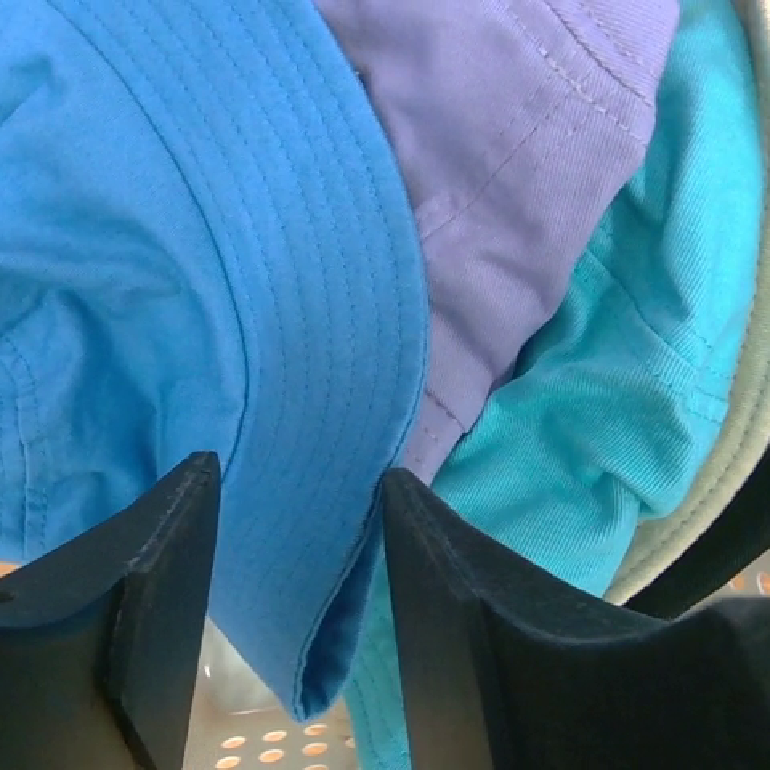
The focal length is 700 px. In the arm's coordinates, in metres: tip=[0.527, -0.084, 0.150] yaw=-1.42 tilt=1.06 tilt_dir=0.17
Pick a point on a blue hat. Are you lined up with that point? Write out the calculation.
Blue hat: pixel (77, 241)
Going straight down, the gripper lands at: (302, 480)
Error right in the image ≈ -0.059 m
Error up in the image ≈ 0.062 m
Image right, in the arm's axes = (cos(yaw), sin(yaw)) = (cos(-1.42), sin(-1.42)) = (0.150, -0.989)
Image up, in the arm's axes = (-sin(yaw), cos(yaw)) = (0.989, 0.150)
Move = error right * image right + error up * image up = -0.059 * (0.150, -0.989) + 0.062 * (0.989, 0.150) = (0.052, 0.068) m
New position = tip + move = (0.527, -0.084) + (0.052, 0.068) = (0.579, -0.016) m
Distance to move = sqrt(0.052^2 + 0.068^2) = 0.086 m
Lined up (within 0.02 m)? 0.086 >= 0.02, so no
